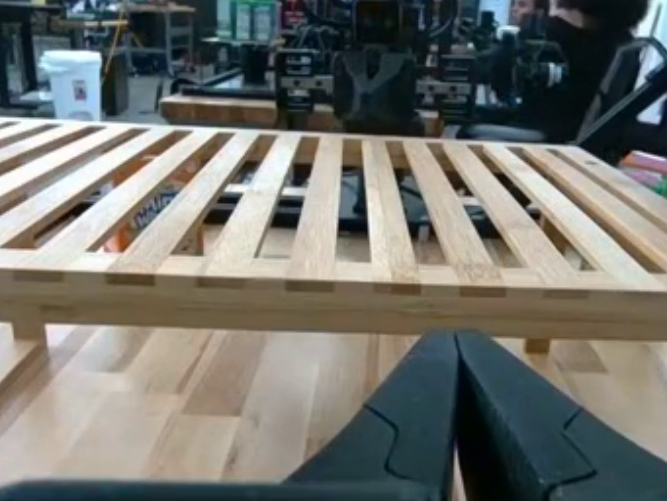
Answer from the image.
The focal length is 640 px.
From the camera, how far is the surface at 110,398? It's 43.7 centimetres away.
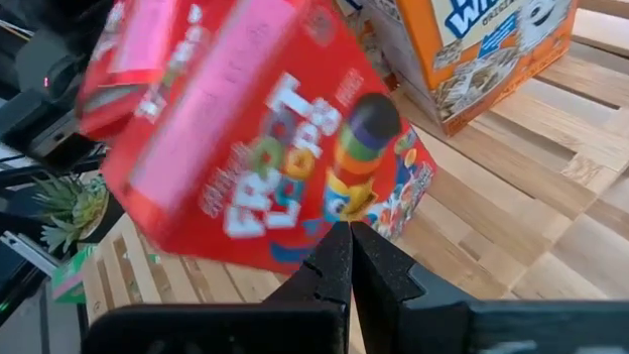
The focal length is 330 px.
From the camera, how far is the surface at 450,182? It's 16.8 centimetres away.
